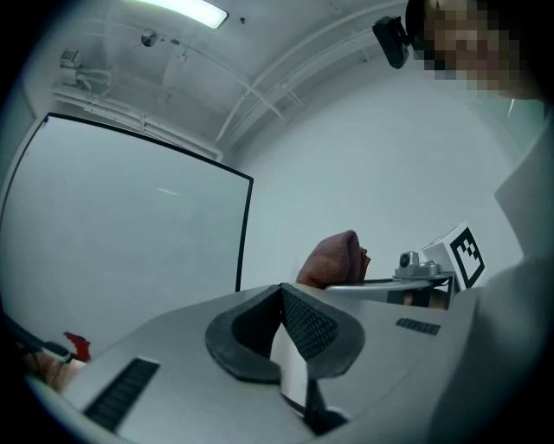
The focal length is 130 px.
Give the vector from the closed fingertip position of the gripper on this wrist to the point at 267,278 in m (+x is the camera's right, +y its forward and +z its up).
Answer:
(-0.107, 1.003, -0.462)

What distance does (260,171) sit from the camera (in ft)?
5.533

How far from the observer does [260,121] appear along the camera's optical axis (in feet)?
6.751

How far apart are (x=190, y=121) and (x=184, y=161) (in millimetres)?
2462

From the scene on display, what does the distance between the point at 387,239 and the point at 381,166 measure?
0.471 metres

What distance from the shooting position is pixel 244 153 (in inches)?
90.50

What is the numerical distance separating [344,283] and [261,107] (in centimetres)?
232.2

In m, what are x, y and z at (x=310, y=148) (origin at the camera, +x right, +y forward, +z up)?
(0.310, 1.154, 0.699)

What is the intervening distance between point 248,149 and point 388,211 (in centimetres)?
237.1

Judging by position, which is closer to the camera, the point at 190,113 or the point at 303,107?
the point at 303,107

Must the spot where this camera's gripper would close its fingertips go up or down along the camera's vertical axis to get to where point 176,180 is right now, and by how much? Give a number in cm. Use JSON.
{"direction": "up", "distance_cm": 20.2}

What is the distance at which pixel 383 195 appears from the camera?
0.645 meters

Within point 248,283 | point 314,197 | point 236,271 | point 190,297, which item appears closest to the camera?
point 190,297

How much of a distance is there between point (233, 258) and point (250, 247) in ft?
3.004

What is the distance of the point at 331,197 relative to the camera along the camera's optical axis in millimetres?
898

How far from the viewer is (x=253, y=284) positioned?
122.0 centimetres

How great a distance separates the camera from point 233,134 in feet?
6.866

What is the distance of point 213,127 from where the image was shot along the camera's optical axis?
80.96 inches

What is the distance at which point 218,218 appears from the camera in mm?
493

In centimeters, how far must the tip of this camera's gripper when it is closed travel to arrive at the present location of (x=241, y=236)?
46.1

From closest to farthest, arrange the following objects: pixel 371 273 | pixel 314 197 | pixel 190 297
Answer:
pixel 190 297 < pixel 371 273 < pixel 314 197

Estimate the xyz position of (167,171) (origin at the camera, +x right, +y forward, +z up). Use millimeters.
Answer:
(-409, 383, 184)

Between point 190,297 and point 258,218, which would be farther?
point 258,218

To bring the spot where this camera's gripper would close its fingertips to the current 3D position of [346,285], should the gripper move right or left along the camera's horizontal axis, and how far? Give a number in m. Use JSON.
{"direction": "right", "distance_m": 0.055}

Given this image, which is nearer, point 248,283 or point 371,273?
point 371,273

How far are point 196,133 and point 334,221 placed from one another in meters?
2.697

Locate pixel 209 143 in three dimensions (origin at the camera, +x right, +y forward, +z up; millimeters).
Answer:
(-1086, 1774, 1237)
